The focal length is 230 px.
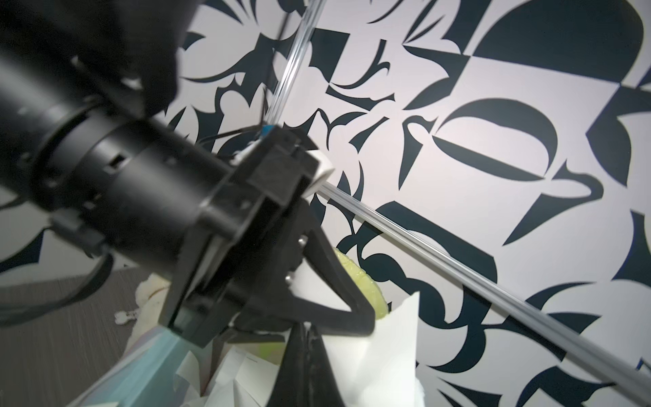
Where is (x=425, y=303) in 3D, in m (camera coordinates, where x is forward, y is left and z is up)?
(0.536, -0.264, -0.216)

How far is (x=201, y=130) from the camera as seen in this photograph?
63.9 cm

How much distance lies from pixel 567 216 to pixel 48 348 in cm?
93.6

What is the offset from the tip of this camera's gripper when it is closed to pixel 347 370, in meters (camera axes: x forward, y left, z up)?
(0.012, -0.015, -0.022)

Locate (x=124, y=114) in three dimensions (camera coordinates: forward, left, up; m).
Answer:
(0.088, 0.072, 0.033)

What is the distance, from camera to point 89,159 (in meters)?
0.078

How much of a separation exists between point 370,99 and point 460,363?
623 mm

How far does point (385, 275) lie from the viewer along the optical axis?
23.13 inches

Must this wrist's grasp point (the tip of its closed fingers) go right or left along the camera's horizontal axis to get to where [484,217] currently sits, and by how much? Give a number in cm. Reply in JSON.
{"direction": "right", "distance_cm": 35.7}

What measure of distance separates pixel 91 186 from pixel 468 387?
2.235 feet

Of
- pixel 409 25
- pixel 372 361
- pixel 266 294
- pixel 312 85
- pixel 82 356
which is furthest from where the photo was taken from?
pixel 312 85

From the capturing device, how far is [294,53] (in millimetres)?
728

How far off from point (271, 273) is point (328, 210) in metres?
0.594

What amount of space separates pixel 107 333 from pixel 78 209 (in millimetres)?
551

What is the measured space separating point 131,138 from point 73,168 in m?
0.019

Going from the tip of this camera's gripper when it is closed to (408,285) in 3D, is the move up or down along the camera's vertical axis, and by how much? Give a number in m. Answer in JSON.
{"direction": "down", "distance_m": 0.132}

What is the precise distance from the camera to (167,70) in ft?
0.235

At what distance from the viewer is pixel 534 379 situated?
427 millimetres

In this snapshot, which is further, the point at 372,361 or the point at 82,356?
the point at 82,356

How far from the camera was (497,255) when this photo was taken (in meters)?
0.463

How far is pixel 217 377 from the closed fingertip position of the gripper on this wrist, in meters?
0.206

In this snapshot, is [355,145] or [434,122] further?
[355,145]

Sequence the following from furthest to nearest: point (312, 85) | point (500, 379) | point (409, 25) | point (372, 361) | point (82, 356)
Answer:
point (312, 85), point (409, 25), point (500, 379), point (82, 356), point (372, 361)

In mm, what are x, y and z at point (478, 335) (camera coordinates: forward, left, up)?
(478, -347, -254)

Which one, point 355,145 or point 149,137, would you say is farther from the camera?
point 355,145

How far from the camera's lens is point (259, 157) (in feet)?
0.280

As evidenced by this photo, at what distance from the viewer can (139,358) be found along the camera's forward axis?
9.53 inches
